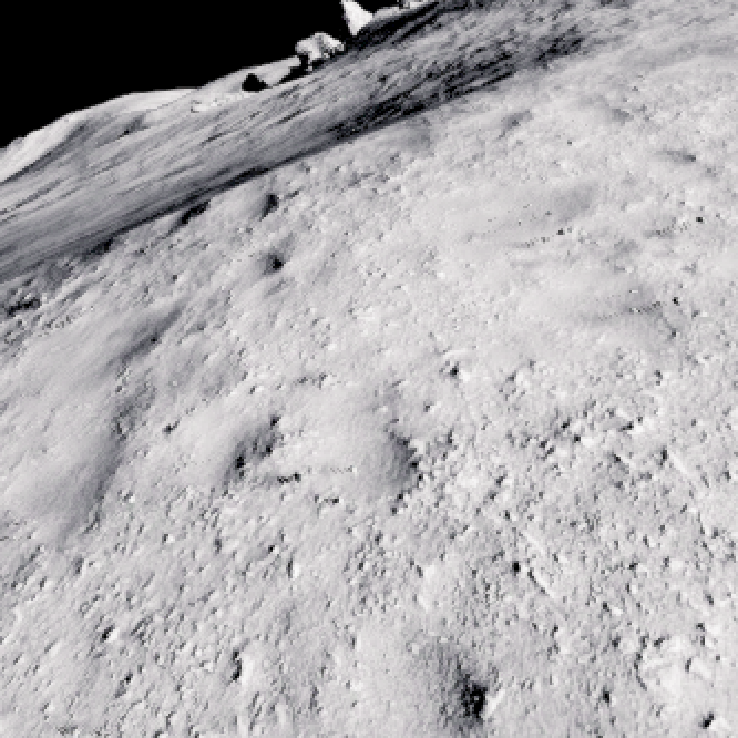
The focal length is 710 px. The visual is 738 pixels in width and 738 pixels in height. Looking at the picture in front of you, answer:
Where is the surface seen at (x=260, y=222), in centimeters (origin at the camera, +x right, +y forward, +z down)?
(-119, 750, -160)

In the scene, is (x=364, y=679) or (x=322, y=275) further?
(x=322, y=275)

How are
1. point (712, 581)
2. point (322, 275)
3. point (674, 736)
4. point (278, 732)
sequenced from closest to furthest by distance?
point (674, 736) < point (278, 732) < point (712, 581) < point (322, 275)

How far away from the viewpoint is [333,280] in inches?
247

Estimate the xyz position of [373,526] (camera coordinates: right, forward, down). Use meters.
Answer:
(-0.01, 4.23, 0.87)

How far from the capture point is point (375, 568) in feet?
13.2

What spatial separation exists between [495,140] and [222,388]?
4.77 meters

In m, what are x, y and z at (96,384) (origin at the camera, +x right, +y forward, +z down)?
(-2.38, 5.92, 0.13)

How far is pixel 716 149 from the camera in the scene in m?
7.42

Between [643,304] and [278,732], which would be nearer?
[278,732]

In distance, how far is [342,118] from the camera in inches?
606

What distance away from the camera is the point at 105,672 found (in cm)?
386

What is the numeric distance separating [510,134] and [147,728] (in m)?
7.16

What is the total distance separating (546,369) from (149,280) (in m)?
4.14

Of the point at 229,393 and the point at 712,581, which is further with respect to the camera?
the point at 229,393

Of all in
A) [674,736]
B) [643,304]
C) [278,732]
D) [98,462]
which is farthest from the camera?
[643,304]

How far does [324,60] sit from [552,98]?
3909 centimetres

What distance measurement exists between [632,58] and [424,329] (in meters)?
7.61

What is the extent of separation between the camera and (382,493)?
439cm

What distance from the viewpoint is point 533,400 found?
190 inches

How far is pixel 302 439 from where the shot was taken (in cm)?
487

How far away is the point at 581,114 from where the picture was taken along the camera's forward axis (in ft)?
28.3

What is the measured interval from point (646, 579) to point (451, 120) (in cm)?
692
